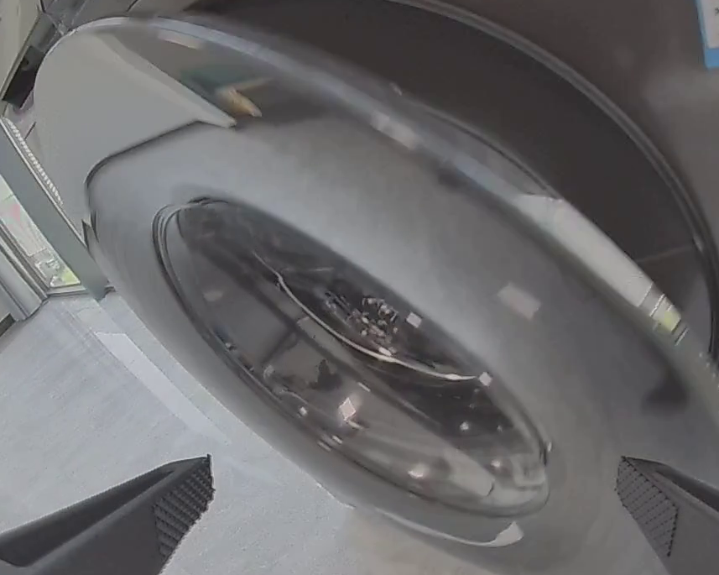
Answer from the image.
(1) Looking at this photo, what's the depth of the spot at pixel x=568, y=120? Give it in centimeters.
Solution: That's 14.4 cm.
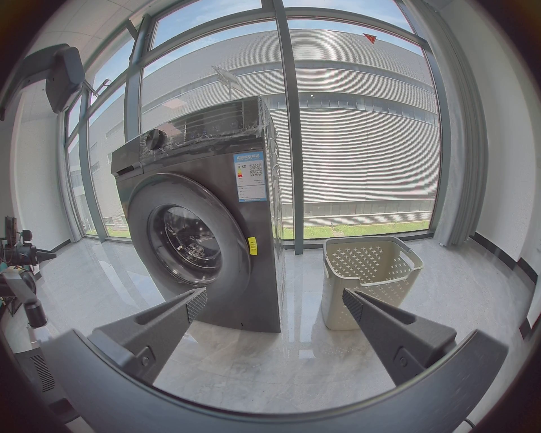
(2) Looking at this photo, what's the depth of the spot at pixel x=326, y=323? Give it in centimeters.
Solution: That's 53.6 cm.
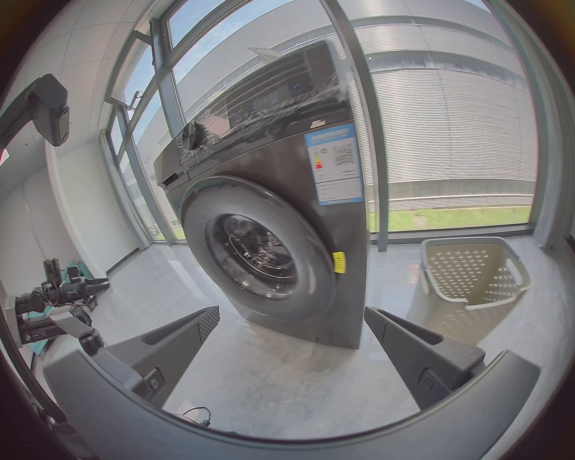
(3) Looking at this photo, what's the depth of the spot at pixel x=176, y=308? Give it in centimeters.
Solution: That's 93.3 cm.
